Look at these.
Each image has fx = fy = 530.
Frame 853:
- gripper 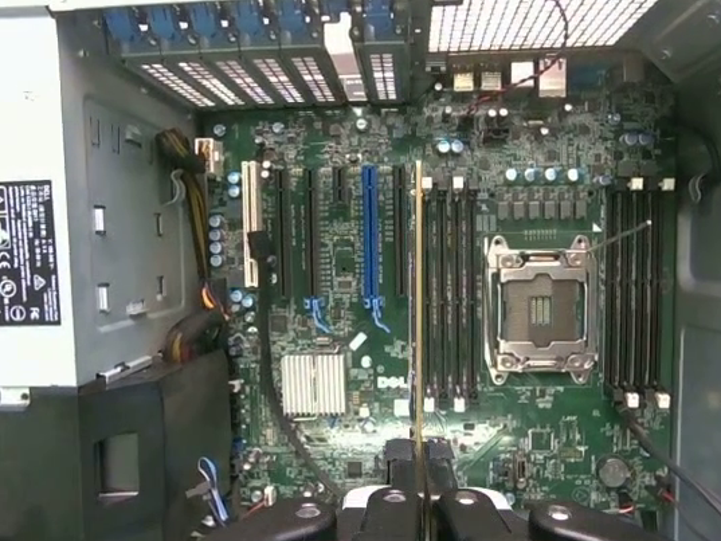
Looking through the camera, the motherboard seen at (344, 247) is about 0.37 m away.
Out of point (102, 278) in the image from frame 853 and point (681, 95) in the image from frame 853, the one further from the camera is point (681, 95) in the image from frame 853.
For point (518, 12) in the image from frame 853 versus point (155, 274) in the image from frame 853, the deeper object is point (155, 274) in the image from frame 853.
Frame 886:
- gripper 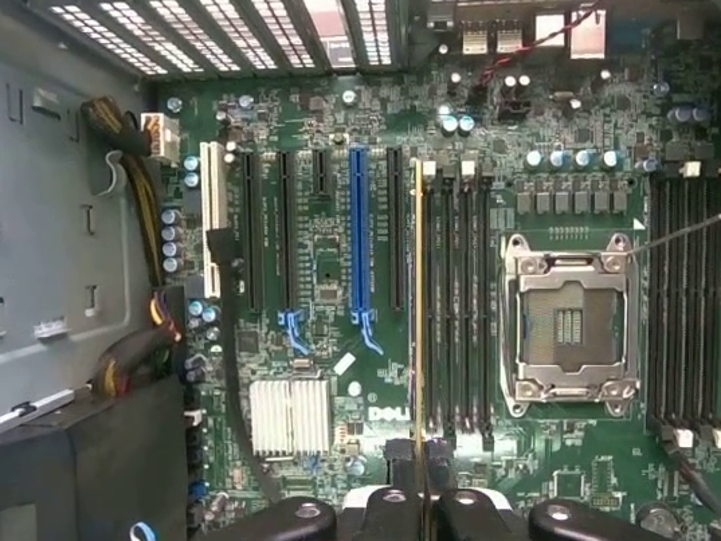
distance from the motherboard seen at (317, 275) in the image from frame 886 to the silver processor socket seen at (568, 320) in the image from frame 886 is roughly 0.14 m
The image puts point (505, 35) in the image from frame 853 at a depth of 0.30 m.
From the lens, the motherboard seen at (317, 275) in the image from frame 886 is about 0.30 m away.
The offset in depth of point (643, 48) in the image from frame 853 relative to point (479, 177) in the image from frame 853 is -0.06 m.
